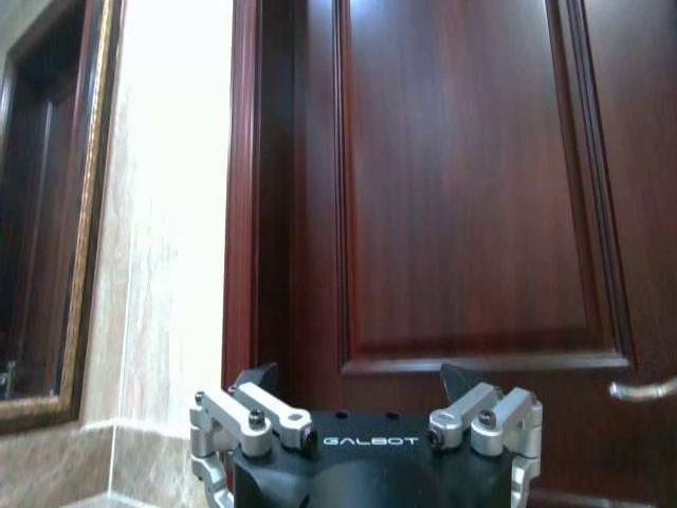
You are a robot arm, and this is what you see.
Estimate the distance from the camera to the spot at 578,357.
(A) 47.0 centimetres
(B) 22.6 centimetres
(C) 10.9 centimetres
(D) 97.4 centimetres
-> (A)
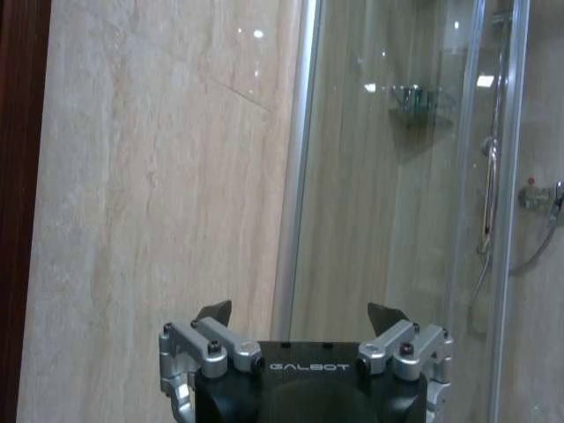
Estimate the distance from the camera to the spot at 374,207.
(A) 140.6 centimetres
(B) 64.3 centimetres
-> (B)
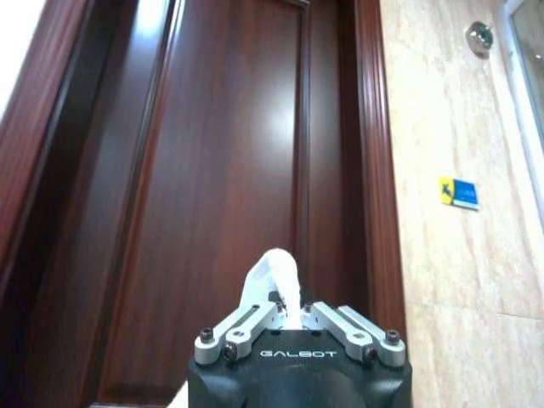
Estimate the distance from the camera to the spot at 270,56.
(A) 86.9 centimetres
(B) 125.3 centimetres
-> (A)
